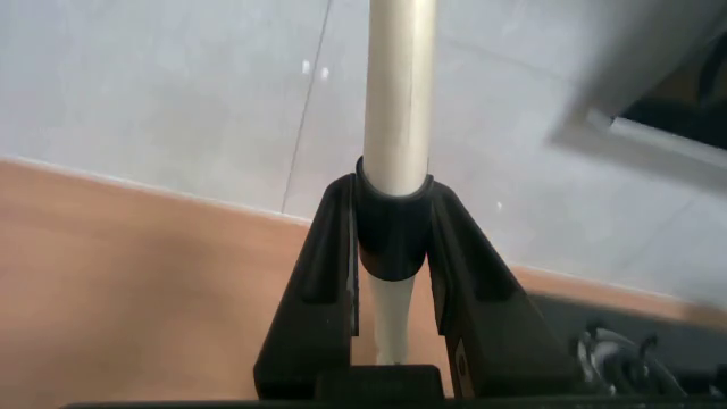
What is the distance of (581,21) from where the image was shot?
545 millimetres

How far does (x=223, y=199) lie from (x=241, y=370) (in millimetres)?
350

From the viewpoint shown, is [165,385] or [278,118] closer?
[165,385]

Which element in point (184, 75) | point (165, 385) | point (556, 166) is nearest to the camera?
point (165, 385)

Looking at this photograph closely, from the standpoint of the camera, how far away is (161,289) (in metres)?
0.522

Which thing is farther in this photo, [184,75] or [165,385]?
[184,75]

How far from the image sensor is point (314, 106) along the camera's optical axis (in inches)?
23.72

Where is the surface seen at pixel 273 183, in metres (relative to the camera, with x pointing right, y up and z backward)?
(-0.168, 0.044, -0.697)

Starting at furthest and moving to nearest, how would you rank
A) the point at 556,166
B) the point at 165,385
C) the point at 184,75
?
the point at 556,166 → the point at 184,75 → the point at 165,385

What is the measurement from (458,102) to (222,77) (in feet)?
1.247

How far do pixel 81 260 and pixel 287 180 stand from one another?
1.111 feet

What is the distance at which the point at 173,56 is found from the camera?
0.543m

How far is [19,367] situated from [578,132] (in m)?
0.867

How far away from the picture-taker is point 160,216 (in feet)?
2.048

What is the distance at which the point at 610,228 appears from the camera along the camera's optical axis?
32.47 inches

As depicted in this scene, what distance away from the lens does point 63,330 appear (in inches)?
17.21

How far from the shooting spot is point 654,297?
0.975m

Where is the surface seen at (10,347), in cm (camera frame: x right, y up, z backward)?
(-39.4, -15.8, -40.7)

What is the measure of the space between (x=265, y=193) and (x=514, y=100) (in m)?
0.477

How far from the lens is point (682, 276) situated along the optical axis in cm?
95.2

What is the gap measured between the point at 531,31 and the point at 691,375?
2.601 ft

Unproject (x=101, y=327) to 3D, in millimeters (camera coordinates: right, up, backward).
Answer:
(-326, -151, -453)
